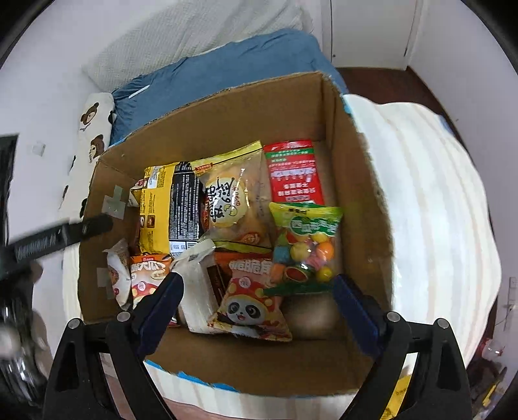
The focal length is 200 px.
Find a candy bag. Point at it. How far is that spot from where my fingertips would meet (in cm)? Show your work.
Where the fingertips would meet: pixel (257, 274), depth: about 12.9 cm
Candy bag: pixel (304, 267), depth: about 16.6 cm
Forward = object depth - fingertip depth = 16.6 - 12.9 = 3.7 cm
Right of the fingertips: about 4.1 cm
Down from the fingertips: about 0.5 cm
Total distance = sqrt(forward^2 + right^2 + down^2) = sqrt(3.7^2 + 4.1^2 + 0.5^2) = 5.5 cm
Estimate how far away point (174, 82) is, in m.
0.867
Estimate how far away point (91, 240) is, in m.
0.214
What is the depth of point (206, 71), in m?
0.824
